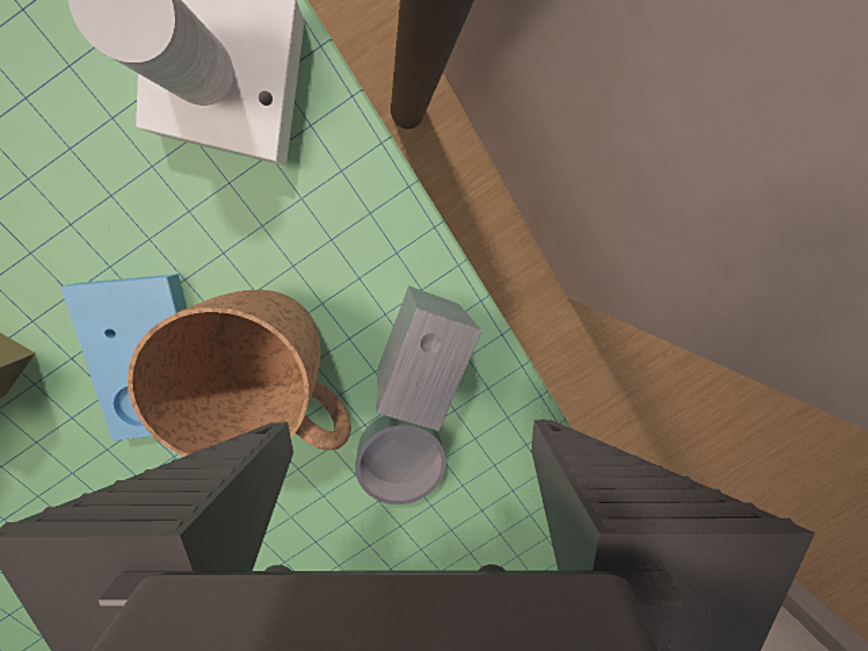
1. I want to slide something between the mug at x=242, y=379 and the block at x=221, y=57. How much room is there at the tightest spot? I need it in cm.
7.0
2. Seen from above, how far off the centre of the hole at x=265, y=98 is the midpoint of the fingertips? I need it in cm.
13.5
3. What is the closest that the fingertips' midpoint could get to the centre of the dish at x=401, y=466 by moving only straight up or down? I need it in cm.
10.2
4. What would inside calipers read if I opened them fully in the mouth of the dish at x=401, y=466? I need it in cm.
5.5
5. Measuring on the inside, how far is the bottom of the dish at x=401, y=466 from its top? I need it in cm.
1.8
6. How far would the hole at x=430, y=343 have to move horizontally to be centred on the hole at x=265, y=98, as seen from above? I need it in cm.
14.4
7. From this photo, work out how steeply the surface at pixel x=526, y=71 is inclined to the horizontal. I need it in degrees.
90
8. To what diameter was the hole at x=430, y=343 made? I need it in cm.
1.1
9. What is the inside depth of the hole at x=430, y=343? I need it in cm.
0.7
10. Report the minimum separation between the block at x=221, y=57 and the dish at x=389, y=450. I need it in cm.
17.1
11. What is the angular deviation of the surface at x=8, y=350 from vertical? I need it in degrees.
0
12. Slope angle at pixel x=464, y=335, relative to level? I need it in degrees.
0
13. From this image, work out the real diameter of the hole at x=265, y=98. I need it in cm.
0.7
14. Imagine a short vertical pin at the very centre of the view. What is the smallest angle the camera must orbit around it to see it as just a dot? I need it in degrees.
17
